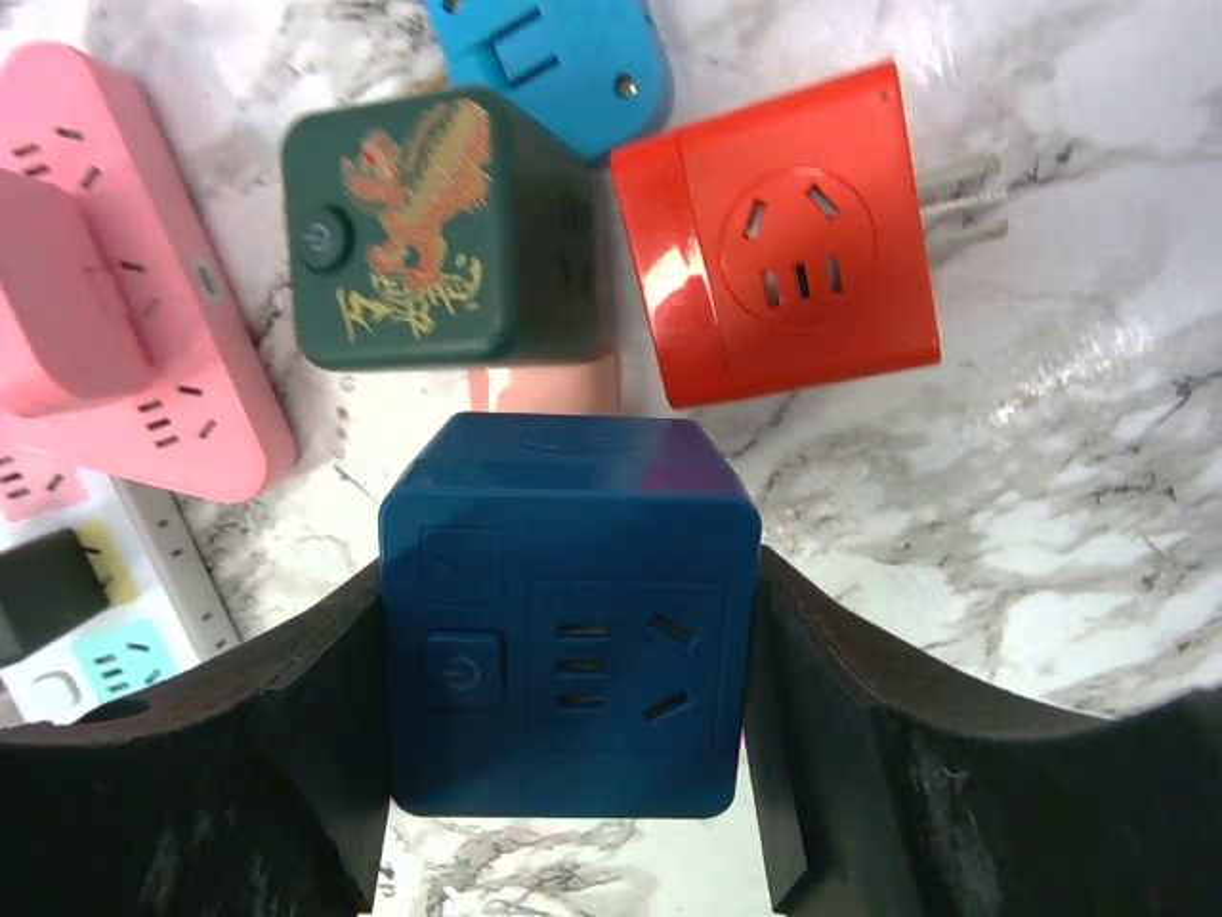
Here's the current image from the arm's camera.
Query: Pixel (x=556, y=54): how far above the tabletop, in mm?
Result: 16
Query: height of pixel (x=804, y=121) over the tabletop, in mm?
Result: 60
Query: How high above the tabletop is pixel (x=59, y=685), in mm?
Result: 43
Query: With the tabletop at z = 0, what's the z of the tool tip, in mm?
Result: 93
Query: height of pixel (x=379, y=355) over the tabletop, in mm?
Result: 82
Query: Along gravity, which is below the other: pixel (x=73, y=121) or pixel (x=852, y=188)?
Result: pixel (x=73, y=121)
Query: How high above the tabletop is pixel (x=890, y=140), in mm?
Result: 60
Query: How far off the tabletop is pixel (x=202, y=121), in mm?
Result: 0
